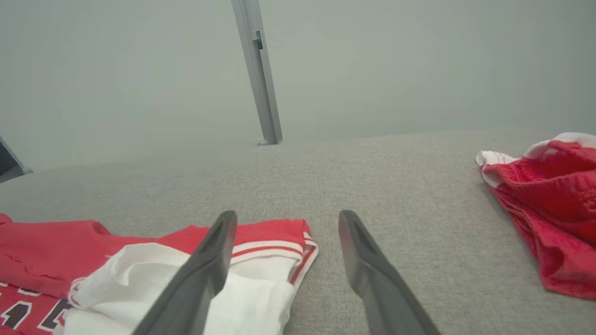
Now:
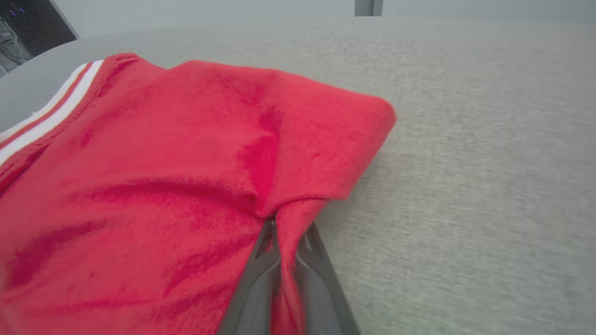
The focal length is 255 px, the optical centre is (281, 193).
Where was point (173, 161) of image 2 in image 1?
[97, 264]
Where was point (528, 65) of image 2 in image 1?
[341, 171]
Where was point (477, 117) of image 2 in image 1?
[301, 209]
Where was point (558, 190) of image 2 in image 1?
[334, 248]
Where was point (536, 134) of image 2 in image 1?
[331, 215]
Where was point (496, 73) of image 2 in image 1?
[320, 179]
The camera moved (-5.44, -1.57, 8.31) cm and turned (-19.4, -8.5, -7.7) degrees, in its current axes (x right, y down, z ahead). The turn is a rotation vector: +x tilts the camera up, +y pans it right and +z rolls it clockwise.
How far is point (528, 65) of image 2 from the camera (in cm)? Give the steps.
Same point in image 1: (341, 171)
Lens distortion: too large to triangulate
Depth by eye ≈ 16.7 cm
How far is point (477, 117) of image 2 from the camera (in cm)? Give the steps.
Same point in image 1: (301, 209)
Lens distortion: small
Corrected for the turn = (301, 209) rotated by (19.4, 8.5, 7.7) degrees = (345, 126)
Shift in x = 345 - 477 = -132 px
Pixels from centre = 345 - 281 = 64 px
Depth = (focal length * move right - pixels from centre * move ahead) / shift = (255 * (-5.44) - 64 * 8.31) / (-132) = (-1387.2 - 531.84) / (-132) = -1919.04 / (-132) = 14.5 cm
